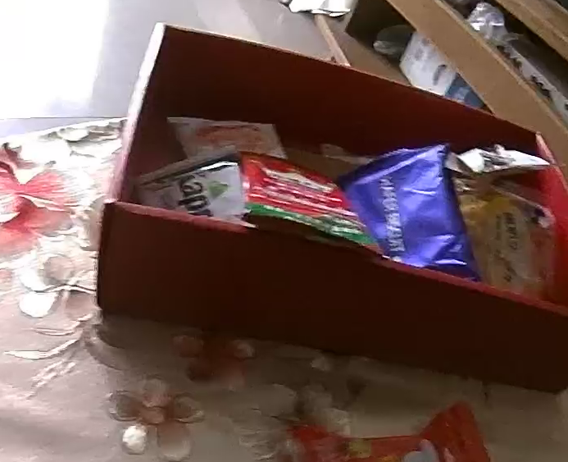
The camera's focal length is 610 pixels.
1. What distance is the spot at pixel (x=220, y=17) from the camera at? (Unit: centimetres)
Roughly 127.7 cm.
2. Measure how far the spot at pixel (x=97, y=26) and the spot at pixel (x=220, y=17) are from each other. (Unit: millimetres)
They're about 287 mm apart.
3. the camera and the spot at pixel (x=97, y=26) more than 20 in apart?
Yes.
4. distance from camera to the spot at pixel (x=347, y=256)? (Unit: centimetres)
I'd say 25.7 cm.
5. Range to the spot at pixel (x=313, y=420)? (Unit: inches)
Around 10.8 in.
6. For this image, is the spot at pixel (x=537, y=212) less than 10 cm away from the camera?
No.
